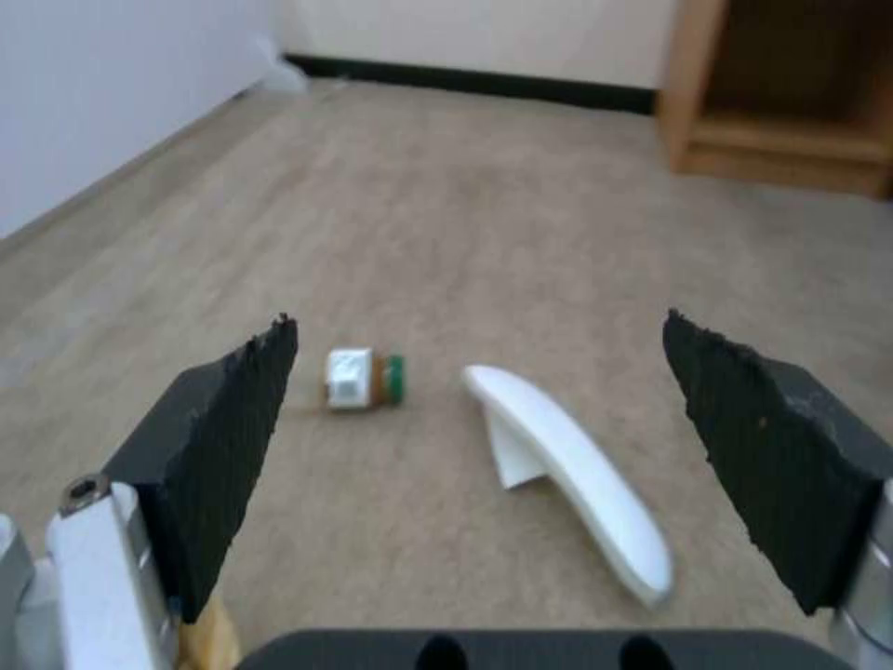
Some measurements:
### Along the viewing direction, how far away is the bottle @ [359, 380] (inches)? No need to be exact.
20 in from the camera.

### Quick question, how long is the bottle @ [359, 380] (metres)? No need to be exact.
Best guess, 0.09 m.

